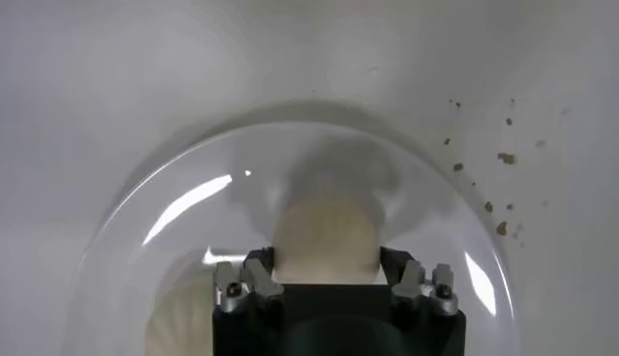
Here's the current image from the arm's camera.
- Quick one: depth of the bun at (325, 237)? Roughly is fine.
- approx. 23 centimetres
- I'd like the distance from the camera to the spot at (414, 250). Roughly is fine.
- approx. 24 centimetres
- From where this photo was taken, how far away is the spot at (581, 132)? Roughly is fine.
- approx. 26 centimetres
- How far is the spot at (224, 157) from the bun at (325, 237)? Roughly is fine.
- approx. 9 centimetres
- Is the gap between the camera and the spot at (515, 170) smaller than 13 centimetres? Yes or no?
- no
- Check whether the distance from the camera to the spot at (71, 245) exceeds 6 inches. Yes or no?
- yes
